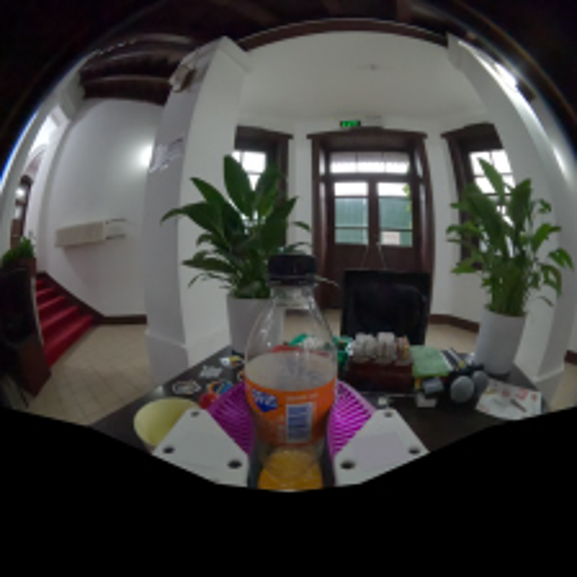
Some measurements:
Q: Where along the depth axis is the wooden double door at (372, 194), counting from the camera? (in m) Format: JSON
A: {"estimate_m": 3.70}
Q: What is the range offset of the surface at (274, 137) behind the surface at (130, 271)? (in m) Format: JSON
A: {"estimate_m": 0.52}
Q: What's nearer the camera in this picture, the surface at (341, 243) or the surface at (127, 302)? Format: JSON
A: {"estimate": "surface at (127, 302)"}
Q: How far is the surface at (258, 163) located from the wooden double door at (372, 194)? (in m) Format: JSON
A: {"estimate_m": 2.20}
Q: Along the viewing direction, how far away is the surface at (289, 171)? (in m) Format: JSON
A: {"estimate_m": 3.71}
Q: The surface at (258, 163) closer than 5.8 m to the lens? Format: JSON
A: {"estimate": true}
